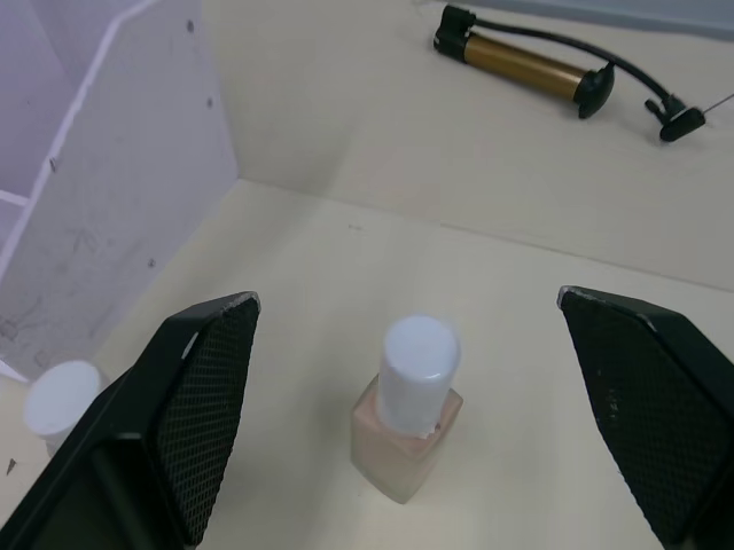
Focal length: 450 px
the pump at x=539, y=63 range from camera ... 388 millimetres
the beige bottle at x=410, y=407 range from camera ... 143 millimetres
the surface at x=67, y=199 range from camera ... 196 millimetres
